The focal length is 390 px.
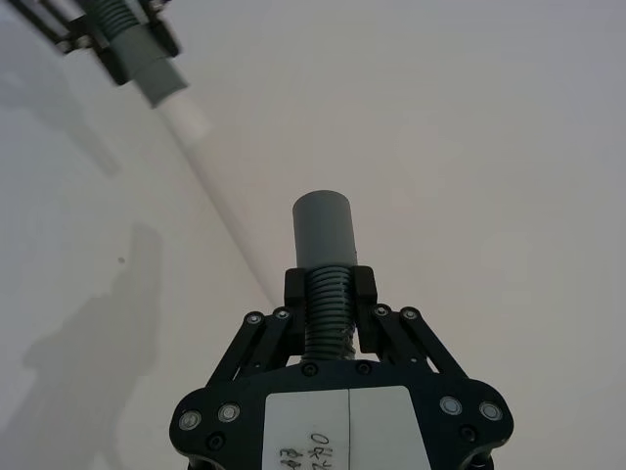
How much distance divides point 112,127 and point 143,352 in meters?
0.183

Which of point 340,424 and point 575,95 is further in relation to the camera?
point 575,95

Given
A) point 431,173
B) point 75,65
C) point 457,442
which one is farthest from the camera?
point 431,173

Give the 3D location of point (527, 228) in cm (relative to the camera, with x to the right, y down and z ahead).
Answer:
(21.2, -0.6, 38.0)

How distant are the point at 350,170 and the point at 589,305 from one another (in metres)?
0.268

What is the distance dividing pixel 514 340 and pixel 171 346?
0.322 m

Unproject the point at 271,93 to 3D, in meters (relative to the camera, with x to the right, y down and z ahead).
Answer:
(-0.047, -0.152, 0.414)

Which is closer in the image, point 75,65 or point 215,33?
point 75,65

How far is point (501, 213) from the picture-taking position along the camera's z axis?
1.245 ft

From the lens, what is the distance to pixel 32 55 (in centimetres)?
27.6

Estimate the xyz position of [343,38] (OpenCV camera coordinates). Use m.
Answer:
(0.029, -0.196, 0.383)

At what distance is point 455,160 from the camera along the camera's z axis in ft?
1.244

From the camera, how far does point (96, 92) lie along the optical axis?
1.024 ft

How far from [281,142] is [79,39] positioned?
262 millimetres

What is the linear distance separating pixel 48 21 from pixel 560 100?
1.409ft

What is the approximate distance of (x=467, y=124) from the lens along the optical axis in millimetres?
380

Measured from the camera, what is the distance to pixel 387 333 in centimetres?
14.1

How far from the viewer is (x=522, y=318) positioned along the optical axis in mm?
378

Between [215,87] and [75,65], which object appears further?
[215,87]

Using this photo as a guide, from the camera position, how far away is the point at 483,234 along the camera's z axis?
0.378 meters

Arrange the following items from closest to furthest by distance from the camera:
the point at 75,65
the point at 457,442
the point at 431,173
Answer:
the point at 457,442, the point at 75,65, the point at 431,173

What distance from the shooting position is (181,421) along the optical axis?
102 millimetres
